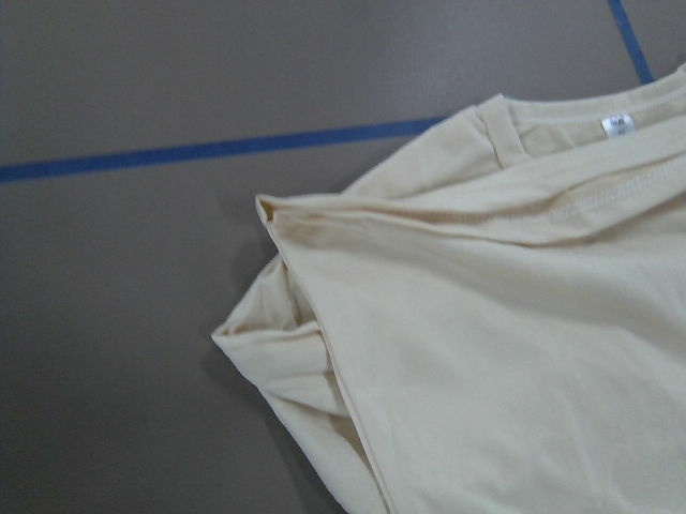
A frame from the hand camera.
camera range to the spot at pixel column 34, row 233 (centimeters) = 26.2
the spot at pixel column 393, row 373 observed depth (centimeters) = 25.1
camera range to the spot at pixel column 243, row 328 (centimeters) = 24.9
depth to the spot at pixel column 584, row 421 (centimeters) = 25.4
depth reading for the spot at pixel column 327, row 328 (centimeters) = 24.9
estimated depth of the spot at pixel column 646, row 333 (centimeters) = 26.6
